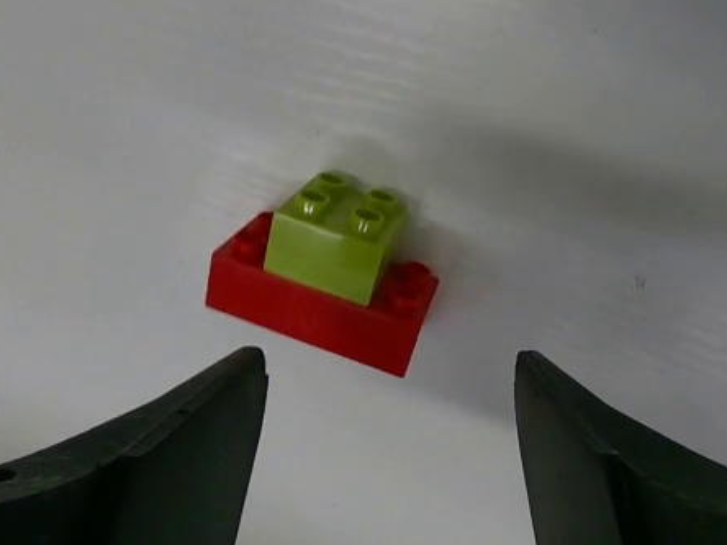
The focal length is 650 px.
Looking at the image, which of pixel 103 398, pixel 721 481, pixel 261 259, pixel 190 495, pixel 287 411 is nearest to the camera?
pixel 721 481

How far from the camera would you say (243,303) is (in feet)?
0.62

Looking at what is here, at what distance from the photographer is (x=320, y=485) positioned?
0.26 m

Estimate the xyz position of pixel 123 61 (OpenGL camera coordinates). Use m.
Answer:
(-0.073, 0.065, -0.203)

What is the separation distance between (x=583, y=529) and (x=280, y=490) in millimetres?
198

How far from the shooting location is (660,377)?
0.646ft

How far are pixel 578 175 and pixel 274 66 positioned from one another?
9.3cm

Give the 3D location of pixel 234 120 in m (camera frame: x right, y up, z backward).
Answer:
(-0.039, 0.047, -0.201)

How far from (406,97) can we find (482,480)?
140 millimetres

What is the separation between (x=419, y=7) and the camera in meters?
0.17

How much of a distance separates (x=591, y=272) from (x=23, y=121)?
19.2 centimetres

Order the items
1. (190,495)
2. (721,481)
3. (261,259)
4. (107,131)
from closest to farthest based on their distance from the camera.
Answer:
(721,481), (190,495), (261,259), (107,131)

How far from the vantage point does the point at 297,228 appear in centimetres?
17.5

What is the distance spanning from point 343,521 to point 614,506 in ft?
0.69

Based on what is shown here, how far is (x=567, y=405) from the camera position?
10.4 centimetres

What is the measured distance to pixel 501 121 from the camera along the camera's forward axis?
17.8cm

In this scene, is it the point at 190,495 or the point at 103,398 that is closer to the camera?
the point at 190,495

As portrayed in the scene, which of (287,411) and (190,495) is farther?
(287,411)

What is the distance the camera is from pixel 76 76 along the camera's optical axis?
210 mm

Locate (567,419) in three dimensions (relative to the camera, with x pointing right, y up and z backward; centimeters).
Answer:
(3.2, -2.3, -9.7)

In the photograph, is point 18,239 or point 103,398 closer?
point 18,239

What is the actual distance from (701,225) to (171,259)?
172 mm

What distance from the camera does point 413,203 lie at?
0.642 feet
